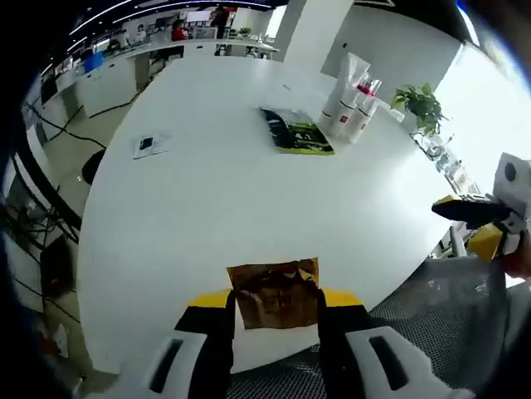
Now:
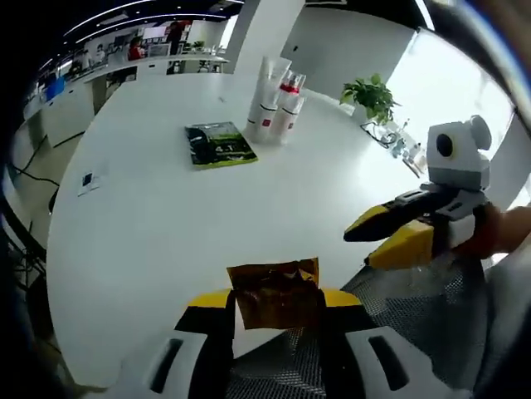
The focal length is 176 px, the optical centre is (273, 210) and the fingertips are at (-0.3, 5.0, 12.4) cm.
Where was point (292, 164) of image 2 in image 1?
[358, 162]
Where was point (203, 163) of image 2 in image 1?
[286, 147]
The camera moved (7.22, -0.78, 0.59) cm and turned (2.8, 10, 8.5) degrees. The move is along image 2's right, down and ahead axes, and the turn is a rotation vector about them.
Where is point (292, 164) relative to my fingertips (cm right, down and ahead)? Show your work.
In image 1: (358, 162)
Lens distortion: too large to triangulate
Depth: about 34.2 cm
Right of the camera: about 3.7 cm
Down from the camera: about -9.2 cm
From the fingertips = (right, down, depth) - fingertips = (3.7, -9.2, 34.2) - (-0.3, 5.0, 12.4) = (4.0, -14.2, 21.8) cm
Between the fingers? no
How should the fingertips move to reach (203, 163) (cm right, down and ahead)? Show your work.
In image 1: (286, 147)
Lens distortion: too large to triangulate
Depth: about 26.3 cm
Right of the camera: about -11.4 cm
Down from the camera: about -7.6 cm
From the fingertips = (right, down, depth) - fingertips = (-11.4, -7.6, 26.3) - (-0.3, 5.0, 12.4) = (-11.1, -12.6, 13.9) cm
Between the fingers? no
